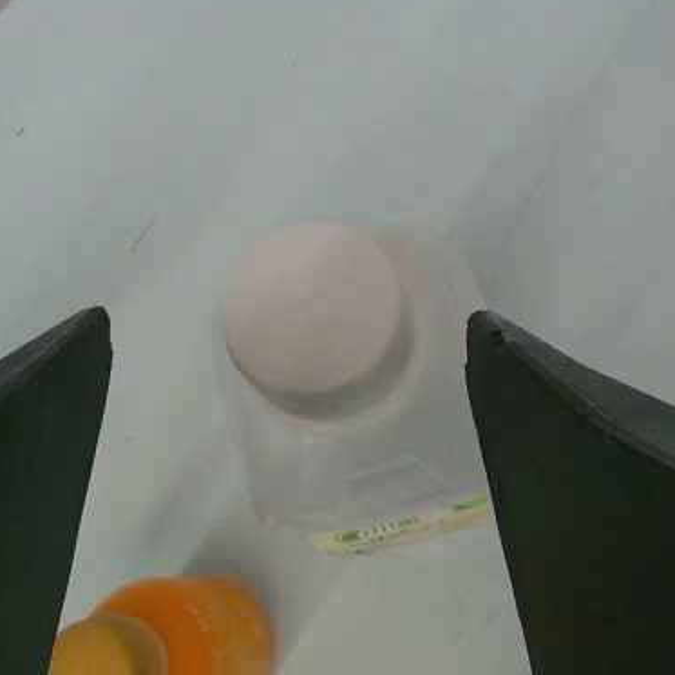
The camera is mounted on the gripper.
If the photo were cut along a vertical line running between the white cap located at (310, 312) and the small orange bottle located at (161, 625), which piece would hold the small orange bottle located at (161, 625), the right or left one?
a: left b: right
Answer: a
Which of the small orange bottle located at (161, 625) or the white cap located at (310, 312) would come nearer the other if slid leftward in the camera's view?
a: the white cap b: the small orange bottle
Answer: a
